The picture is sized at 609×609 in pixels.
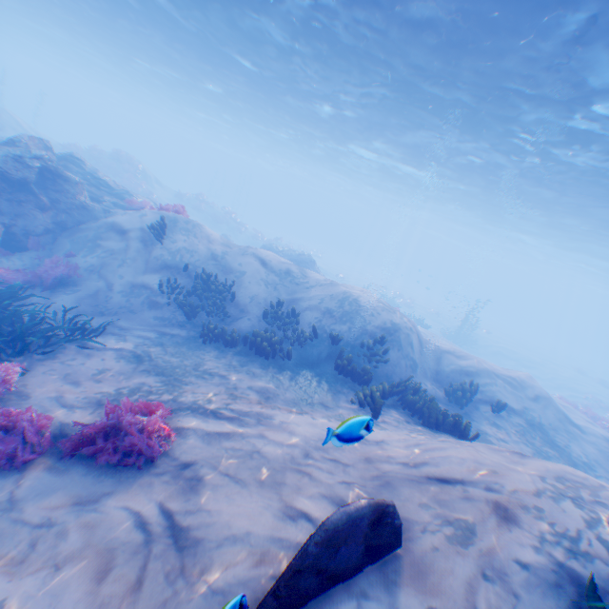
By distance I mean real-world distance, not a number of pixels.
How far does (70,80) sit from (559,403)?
289ft

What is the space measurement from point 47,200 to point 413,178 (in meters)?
30.6

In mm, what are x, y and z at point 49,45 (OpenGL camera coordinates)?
(-30862, 31322, -36781)

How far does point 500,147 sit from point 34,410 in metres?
22.7

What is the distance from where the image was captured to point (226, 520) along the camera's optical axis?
149 inches

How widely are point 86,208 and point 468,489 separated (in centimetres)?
1567

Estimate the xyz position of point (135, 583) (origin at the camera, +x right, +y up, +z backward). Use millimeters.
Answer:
(-1744, -2884, -3145)

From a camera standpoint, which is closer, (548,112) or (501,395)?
(501,395)

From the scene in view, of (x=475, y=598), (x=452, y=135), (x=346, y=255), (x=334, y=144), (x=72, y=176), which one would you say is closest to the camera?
(x=475, y=598)

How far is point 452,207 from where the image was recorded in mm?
38469

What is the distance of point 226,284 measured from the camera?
12062 mm

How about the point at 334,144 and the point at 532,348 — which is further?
the point at 532,348

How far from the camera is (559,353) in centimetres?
4791

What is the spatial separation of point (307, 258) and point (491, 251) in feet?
200

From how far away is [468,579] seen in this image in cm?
327

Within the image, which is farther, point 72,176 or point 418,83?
point 418,83

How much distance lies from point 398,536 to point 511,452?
3.29 meters

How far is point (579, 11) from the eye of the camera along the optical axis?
26.6 feet

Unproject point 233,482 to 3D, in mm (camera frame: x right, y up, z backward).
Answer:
(-1030, -2593, -4426)

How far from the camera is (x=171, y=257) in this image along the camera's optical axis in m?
11.8

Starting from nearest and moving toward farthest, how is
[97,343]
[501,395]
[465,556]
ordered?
[465,556]
[97,343]
[501,395]

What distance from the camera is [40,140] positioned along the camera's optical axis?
1302 cm

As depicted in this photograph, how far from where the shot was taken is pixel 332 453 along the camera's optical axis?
5543 millimetres
